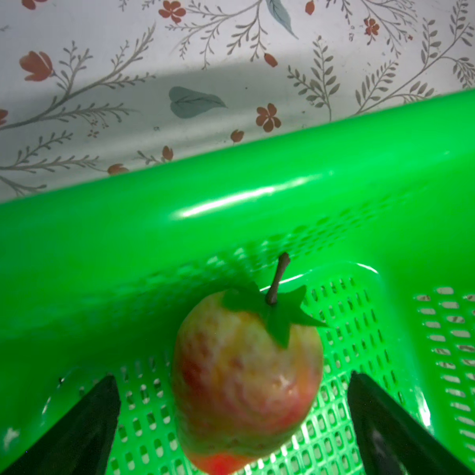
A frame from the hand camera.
* **measured depth of the red fruit at (245, 382):** 0.085m
* **shift to point the fingers at the red fruit at (245, 382):** right 0.004m; up 0.011m
